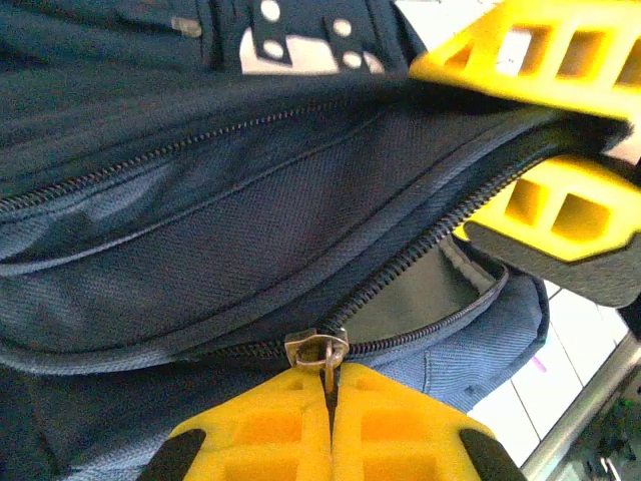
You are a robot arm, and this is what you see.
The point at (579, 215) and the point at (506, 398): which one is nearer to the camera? The point at (579, 215)
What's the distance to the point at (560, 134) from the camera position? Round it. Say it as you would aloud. Four inches
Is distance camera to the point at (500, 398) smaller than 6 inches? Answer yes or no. No
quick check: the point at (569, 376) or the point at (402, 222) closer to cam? The point at (402, 222)
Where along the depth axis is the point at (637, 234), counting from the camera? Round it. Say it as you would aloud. Three inches
